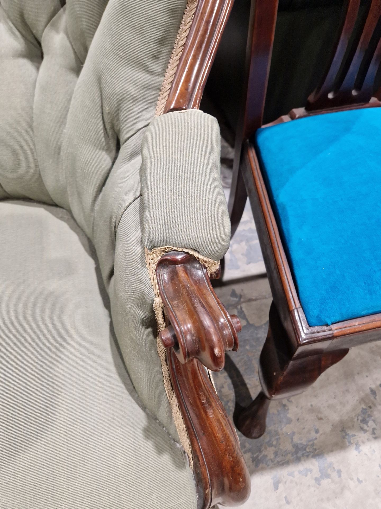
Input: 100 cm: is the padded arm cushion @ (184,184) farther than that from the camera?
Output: Nope
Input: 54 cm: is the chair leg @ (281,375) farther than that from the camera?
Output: Yep
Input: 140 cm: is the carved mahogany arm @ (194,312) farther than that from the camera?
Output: Nope
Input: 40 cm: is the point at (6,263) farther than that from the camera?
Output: Yep
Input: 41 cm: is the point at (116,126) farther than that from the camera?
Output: Yep
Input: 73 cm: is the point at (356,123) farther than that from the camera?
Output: Yep
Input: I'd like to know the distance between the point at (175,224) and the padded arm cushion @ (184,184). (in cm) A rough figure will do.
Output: 7
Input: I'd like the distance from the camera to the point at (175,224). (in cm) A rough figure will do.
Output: 65
